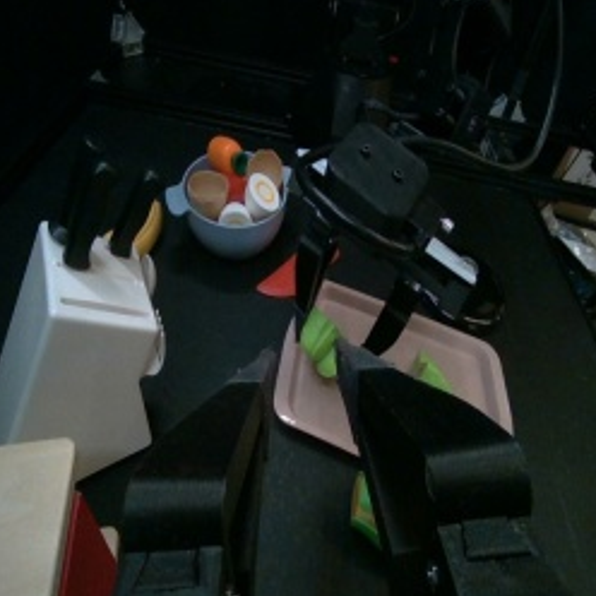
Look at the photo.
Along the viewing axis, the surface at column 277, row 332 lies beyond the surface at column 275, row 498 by 0.10 m.
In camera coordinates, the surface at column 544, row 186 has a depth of 0.65 m.
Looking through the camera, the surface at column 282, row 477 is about 0.31 m away.
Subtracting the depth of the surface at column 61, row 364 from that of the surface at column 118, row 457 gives 0.07 m.
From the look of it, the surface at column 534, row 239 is 0.56 m from the camera.
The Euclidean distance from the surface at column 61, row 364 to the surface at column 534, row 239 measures 0.61 m.
